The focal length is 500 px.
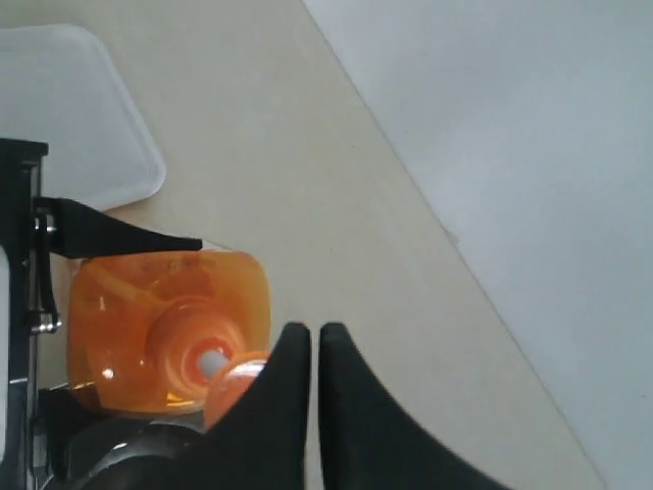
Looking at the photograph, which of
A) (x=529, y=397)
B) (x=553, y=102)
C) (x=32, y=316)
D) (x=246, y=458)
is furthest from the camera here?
(x=529, y=397)

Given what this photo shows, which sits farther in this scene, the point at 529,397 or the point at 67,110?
the point at 529,397

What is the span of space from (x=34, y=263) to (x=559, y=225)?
42.0 centimetres

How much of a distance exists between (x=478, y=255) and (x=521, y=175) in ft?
0.386

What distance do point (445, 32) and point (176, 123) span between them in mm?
277

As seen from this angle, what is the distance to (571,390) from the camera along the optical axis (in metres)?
0.514

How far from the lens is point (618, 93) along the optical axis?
38.0cm

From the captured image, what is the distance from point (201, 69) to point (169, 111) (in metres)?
0.070

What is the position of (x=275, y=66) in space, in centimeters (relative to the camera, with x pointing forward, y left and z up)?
(58.6, 5.7, 18.0)

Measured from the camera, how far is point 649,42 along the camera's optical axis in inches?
13.87

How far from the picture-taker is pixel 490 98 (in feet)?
1.559

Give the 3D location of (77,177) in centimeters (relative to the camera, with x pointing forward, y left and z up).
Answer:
(42.8, 21.0, 3.8)

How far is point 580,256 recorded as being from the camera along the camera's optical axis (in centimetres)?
45.4

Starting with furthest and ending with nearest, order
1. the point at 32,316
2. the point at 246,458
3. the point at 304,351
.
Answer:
1. the point at 32,316
2. the point at 304,351
3. the point at 246,458

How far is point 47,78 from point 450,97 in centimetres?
38.2

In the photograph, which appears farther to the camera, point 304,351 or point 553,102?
point 553,102

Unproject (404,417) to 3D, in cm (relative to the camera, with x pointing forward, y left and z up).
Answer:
(7.8, -1.2, -3.0)

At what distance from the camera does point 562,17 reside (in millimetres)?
396

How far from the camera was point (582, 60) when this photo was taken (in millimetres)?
395

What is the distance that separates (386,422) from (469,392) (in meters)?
0.460

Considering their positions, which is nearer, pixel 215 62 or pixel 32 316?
pixel 32 316

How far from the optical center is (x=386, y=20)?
1.809 ft

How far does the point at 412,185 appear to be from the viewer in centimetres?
59.0
